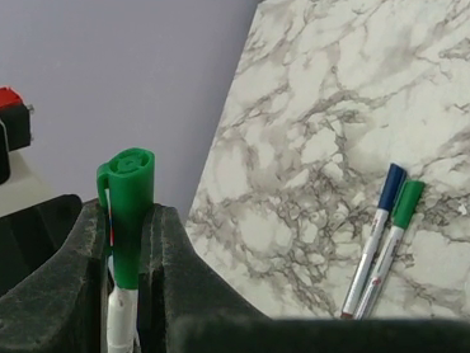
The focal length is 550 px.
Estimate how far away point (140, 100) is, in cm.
84.9
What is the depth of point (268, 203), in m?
0.645
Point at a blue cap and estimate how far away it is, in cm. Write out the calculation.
Position in the image: (395, 174)
Opposite edges: (385, 210), (399, 167)
Size in the image = sqrt((399 - 385)^2 + (210 - 167)^2) = 45 px
Actual size: about 3.8 cm
Distance = focal length * actual size / size in the image = 550 * 3.8 / 45 = 46.4 cm
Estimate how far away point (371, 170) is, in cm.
50.9
